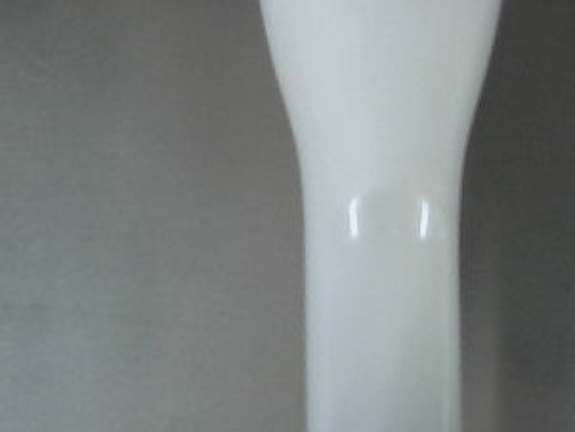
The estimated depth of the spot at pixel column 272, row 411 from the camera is 0.217 metres.
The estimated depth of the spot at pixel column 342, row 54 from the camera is 0.128 metres.
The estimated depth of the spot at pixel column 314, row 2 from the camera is 0.128 metres.
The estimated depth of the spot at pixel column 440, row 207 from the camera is 0.130 metres.
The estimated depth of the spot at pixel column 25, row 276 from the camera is 0.211 metres.
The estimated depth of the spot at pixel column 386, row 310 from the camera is 0.128 metres.
